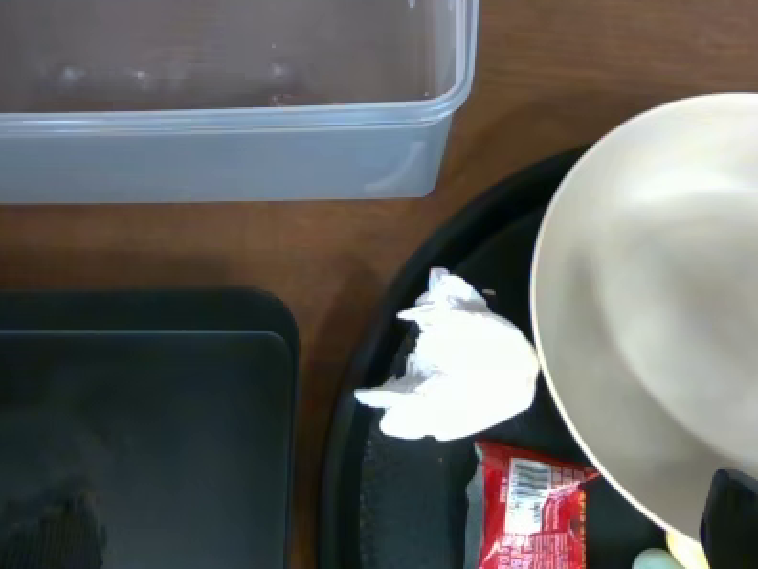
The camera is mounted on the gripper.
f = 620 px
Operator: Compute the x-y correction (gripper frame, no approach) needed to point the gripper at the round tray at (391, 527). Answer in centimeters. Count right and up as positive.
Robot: (-0.7, -14.3)
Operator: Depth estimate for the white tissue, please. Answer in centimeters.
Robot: 25.9
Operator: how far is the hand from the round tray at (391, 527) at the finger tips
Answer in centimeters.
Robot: 19.2
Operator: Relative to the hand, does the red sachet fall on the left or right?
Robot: right
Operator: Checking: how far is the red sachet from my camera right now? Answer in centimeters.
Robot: 26.2
